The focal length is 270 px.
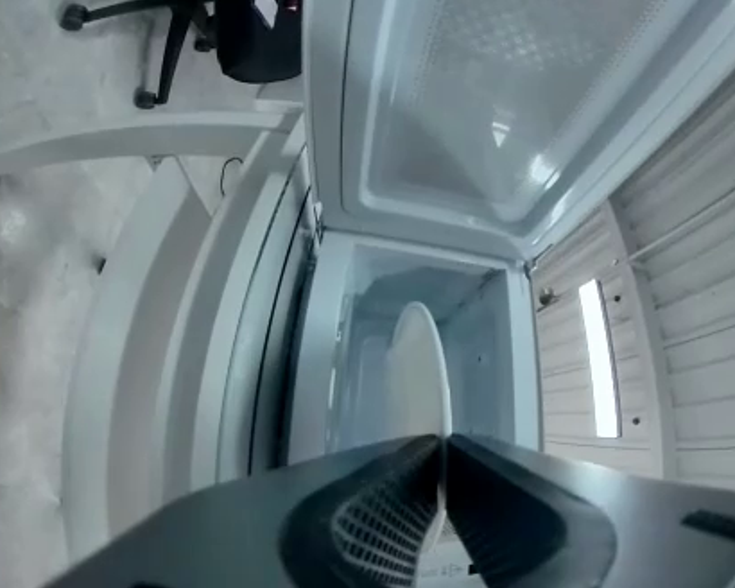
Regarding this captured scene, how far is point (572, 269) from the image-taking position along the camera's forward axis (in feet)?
6.705

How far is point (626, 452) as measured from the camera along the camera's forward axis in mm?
1120

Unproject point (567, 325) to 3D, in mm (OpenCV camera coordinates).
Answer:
(1800, 285, 2007)

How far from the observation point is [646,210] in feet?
4.222

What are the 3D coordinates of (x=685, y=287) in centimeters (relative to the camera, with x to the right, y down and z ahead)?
(188.8, -6.2, 92.4)

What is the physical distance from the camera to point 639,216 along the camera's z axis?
1354mm

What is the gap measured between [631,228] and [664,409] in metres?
1.382

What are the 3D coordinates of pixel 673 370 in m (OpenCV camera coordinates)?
(1.800, 0.467, 0.932)

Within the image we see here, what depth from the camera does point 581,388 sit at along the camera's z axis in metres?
1.699

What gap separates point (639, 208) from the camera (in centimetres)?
135.0

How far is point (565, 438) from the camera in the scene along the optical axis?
1.736 meters

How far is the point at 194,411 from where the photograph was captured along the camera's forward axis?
15.2cm

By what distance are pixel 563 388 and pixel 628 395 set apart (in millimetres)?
686

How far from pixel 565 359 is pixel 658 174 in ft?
5.766

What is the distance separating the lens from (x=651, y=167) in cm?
121.4

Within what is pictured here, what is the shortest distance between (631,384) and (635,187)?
156.1 cm
